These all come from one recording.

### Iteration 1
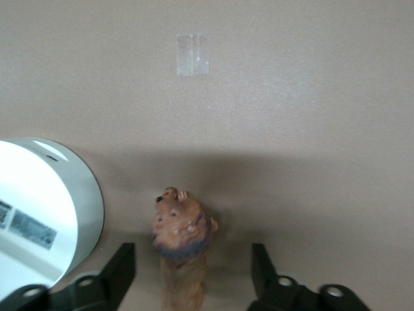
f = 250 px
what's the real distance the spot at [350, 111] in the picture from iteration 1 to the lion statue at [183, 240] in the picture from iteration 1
147 millimetres
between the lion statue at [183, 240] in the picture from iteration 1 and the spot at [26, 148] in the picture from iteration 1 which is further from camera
the spot at [26, 148] in the picture from iteration 1

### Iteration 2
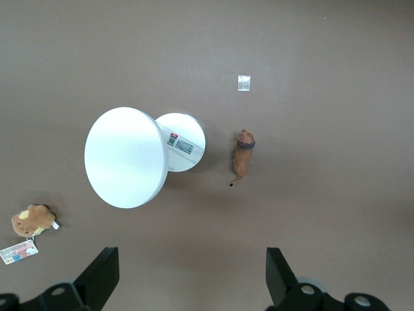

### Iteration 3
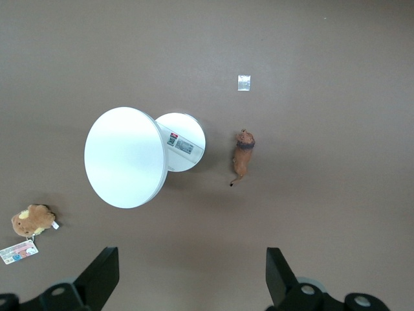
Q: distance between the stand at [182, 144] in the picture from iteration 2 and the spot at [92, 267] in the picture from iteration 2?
388 millimetres
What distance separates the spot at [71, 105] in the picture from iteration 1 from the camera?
194 millimetres
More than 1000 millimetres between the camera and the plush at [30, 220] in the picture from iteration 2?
no
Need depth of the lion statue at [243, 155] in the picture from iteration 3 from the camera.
473 millimetres
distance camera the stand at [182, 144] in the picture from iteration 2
503 millimetres
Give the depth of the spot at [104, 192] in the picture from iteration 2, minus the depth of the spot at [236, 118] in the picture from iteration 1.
107 millimetres
